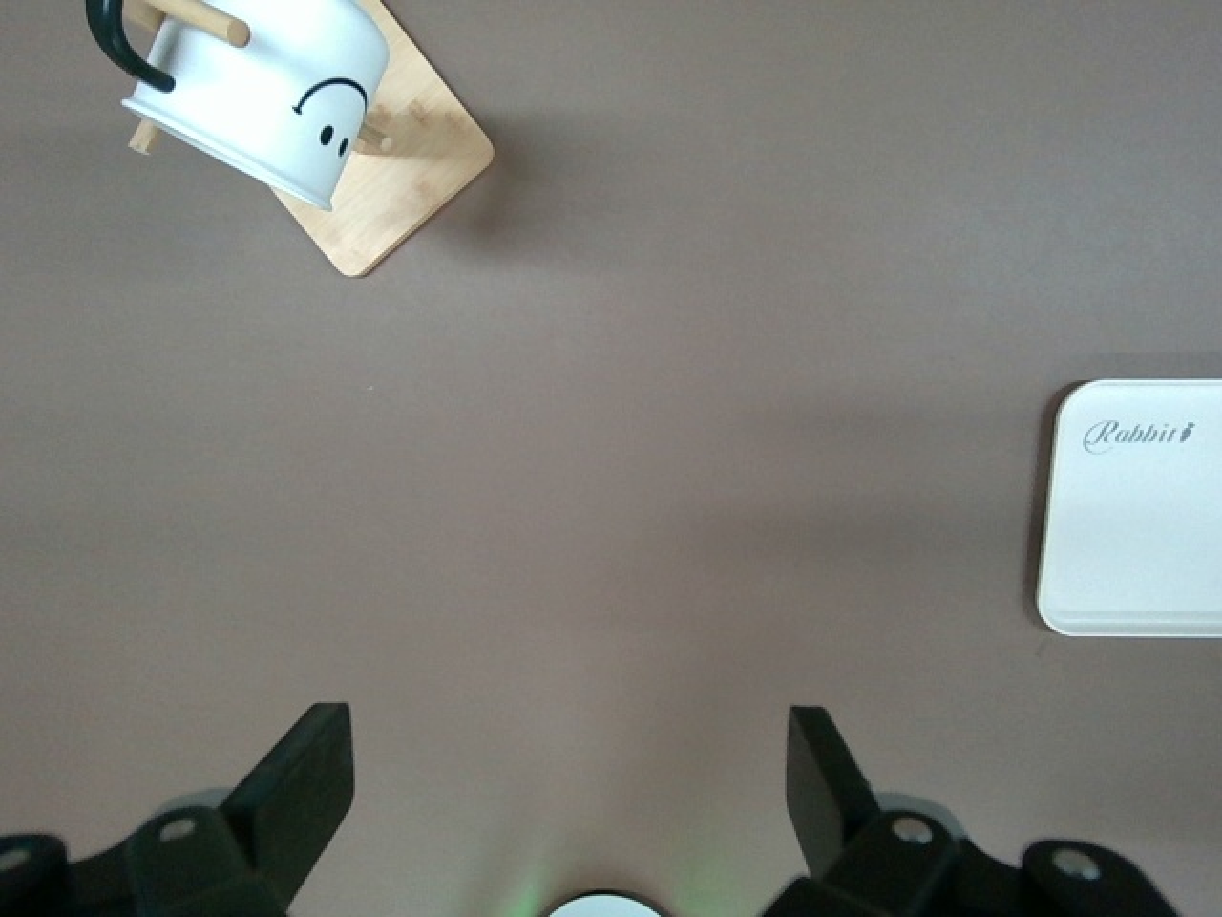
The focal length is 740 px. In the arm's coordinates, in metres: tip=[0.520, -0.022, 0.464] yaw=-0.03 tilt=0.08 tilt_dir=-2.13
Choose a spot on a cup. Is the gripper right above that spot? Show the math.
Cup: pixel (273, 106)
Going straight down, the gripper lands at: (628, 451)
Offset right in the image ~ -0.144 m
Offset up in the image ~ 0.194 m
Image right, in the arm's axes = (cos(yaw), sin(yaw)) = (cos(-0.03), sin(-0.03)) = (1.000, -0.030)
Image up, in the arm's axes = (-sin(yaw), cos(yaw)) = (0.030, 1.000)
Move = offset right * image right + offset up * image up = -0.144 * (1.000, -0.030) + 0.194 * (0.030, 1.000) = (-0.138, 0.198) m
Goal = tip + move = (0.520, -0.022) + (-0.138, 0.198) = (0.382, 0.176) m
Length of the move = sqrt((-0.138)**2 + 0.198**2) = 0.241 m
Lined up (within 0.02 m)? 0.241 >= 0.02, so no
